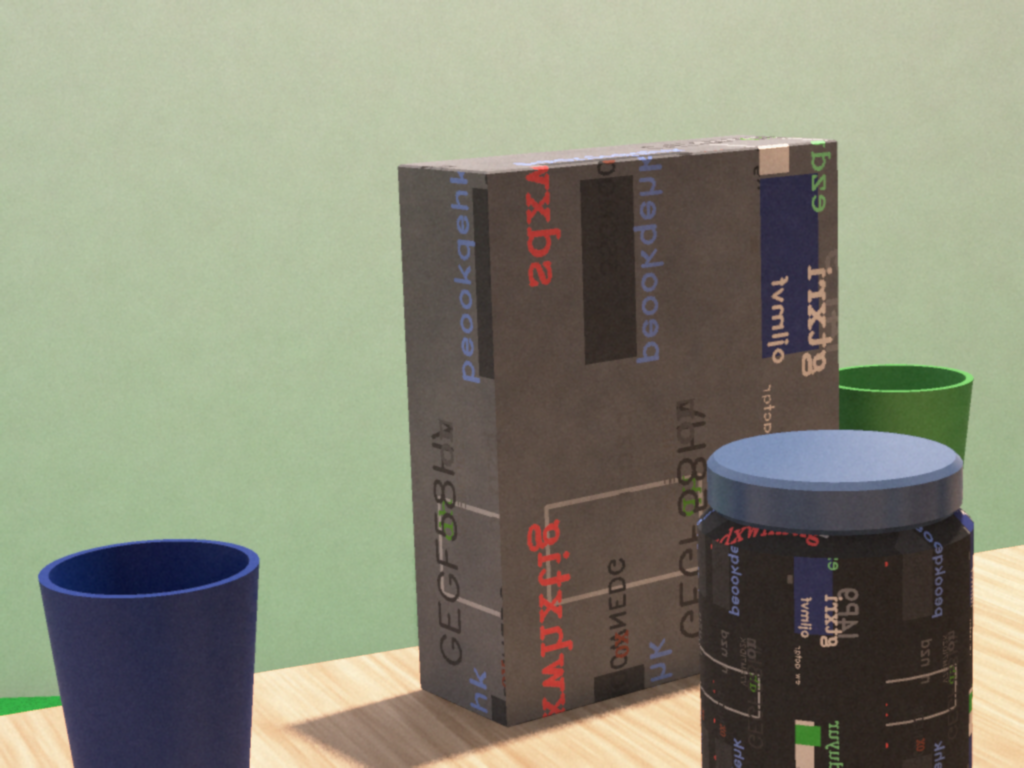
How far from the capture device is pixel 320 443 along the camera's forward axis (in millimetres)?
3443

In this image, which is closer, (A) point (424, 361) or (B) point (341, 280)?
(A) point (424, 361)

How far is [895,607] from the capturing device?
567 mm

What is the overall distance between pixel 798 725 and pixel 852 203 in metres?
2.86

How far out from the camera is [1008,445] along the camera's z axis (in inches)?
135.33

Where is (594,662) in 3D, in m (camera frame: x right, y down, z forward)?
(0.031, 0.104, 0.775)

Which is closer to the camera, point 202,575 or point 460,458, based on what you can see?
point 202,575

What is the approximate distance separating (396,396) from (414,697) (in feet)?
8.66

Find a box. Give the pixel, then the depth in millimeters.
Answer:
[598, 395], 760 millimeters

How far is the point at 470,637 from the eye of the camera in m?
0.77

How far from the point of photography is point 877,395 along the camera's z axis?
860 mm

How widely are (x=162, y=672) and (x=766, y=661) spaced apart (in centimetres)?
17.3

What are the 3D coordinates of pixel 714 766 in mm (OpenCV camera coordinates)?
(59, 111, 601)

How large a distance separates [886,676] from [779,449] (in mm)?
76

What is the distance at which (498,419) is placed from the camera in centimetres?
73.5

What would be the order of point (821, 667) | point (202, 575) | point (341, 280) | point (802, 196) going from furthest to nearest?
point (341, 280), point (802, 196), point (202, 575), point (821, 667)

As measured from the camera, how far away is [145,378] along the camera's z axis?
3424 millimetres

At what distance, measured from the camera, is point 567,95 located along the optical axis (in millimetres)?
3336
